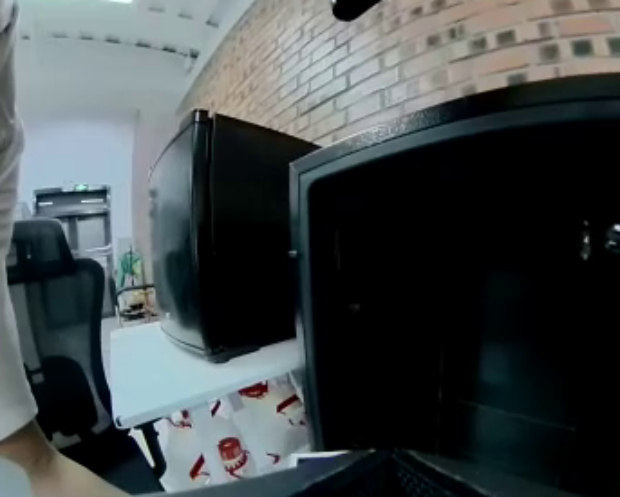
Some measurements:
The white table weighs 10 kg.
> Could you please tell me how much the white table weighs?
The white table weighs 10 kg.
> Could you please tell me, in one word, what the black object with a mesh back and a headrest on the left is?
Chair
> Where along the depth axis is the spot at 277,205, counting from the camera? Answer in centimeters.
about 61.4 centimetres
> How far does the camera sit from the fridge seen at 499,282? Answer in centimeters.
about 37.6 centimetres
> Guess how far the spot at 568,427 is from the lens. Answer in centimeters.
about 24.0 centimetres
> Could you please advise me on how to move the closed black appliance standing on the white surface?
Please keep it upright and support it firmly from underneath while moving it.
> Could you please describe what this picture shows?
It shows an indoor room with a brick wall, a closed black appliance on a white table, an open black box-like compartment in the foreground, and a mesh-backed chair on the left.
